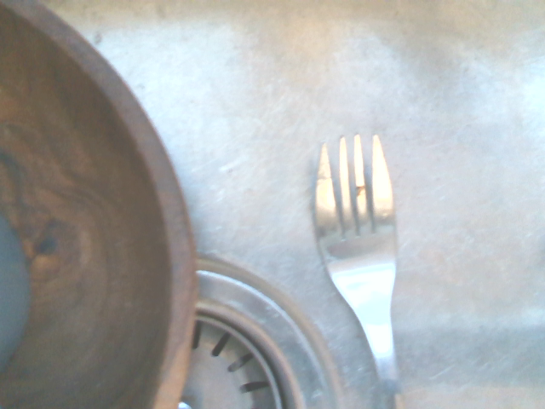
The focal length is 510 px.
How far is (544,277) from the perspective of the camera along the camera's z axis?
0.186 meters

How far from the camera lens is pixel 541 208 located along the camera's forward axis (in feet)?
0.617
